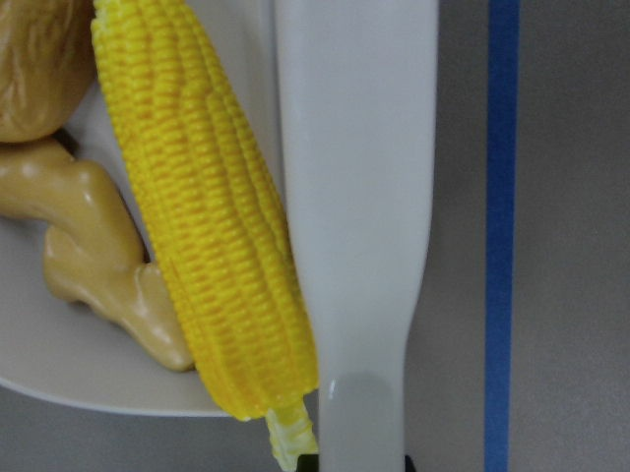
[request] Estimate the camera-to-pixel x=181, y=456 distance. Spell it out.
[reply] ten inches
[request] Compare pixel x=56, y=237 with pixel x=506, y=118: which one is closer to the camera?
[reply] pixel x=506, y=118
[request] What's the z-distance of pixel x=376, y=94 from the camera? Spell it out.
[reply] four inches
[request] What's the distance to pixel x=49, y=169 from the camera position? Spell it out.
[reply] seven inches
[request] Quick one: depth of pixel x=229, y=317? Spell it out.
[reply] six inches
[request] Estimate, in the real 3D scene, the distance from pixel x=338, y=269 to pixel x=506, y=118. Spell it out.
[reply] four inches
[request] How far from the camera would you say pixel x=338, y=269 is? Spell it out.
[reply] five inches
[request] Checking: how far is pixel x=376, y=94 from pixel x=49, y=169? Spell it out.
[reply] six inches
